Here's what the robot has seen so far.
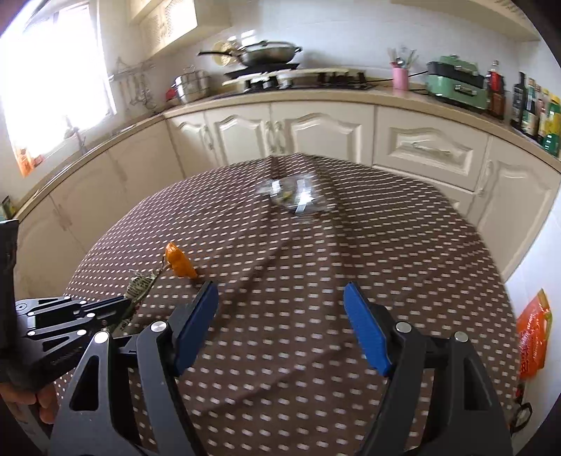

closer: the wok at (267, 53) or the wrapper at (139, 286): The wrapper
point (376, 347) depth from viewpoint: 0.069 metres
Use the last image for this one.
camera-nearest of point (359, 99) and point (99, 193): Point (359, 99)
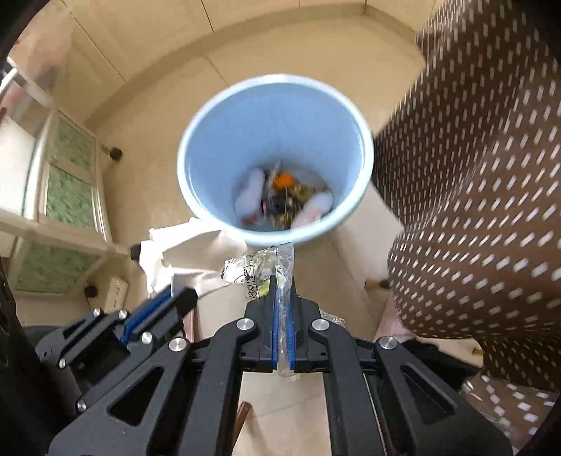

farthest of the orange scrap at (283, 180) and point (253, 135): The orange scrap at (283, 180)
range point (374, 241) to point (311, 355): 0.426 metres
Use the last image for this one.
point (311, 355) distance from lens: 0.069 metres
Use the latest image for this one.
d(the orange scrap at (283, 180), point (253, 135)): 0.104 metres
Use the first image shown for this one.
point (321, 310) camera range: 0.158 metres
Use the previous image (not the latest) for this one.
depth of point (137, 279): 0.169 metres
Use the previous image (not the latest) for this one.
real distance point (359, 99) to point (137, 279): 0.737 metres
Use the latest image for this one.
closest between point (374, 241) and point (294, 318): Point (294, 318)
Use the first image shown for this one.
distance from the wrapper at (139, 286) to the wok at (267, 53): 1.113 metres
